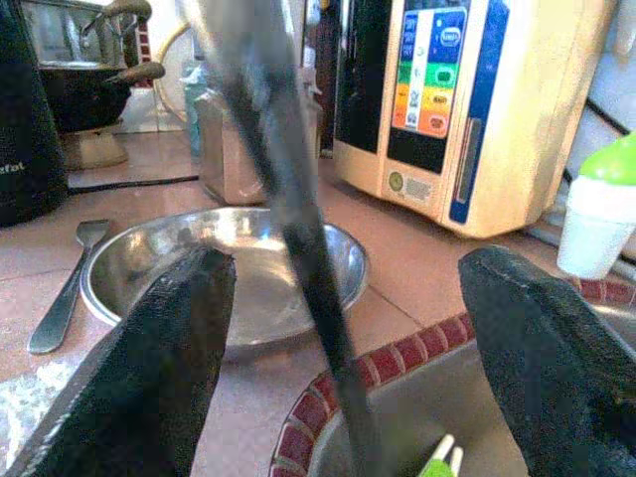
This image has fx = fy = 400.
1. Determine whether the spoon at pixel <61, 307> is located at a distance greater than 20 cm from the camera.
yep
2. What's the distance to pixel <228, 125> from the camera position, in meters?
About 0.39 m.
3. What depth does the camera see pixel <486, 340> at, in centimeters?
Around 9 cm.
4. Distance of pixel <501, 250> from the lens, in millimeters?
Close to 92 mm.
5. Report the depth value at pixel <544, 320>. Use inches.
About 3 in from the camera.
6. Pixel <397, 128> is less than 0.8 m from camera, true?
yep
